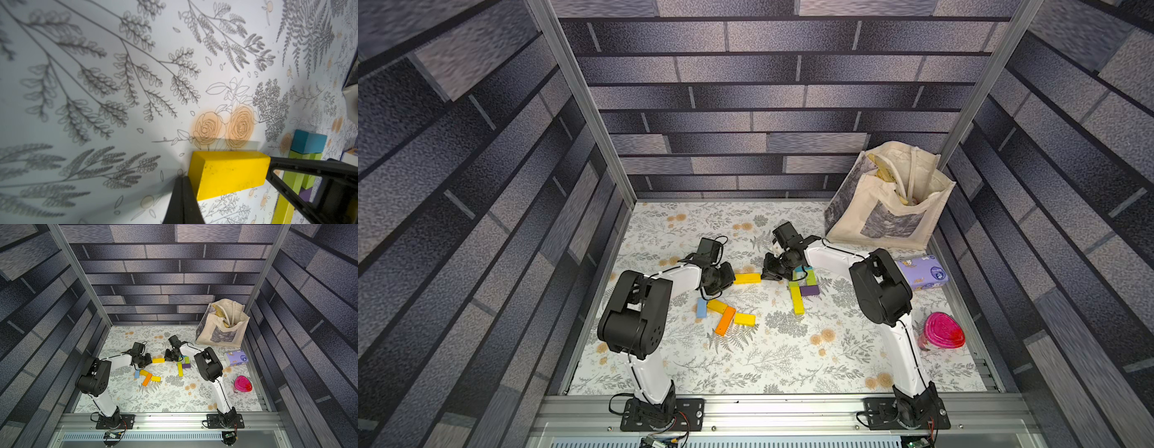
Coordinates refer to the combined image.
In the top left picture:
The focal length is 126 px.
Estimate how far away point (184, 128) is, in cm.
9.0
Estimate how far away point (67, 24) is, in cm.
5.3
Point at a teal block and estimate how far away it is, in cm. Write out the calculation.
Position in the image: (308, 143)
Opposite edges: (306, 154), (310, 132)
Span in pixels = √((310 - 306)² + (154 - 132)²) = 22 px
Actual span ≈ 3.0 cm
Depth = focal length · actual span / span in pixels = 126 · 3.0 / 22 = 17.2 cm
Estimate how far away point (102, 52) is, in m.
0.060
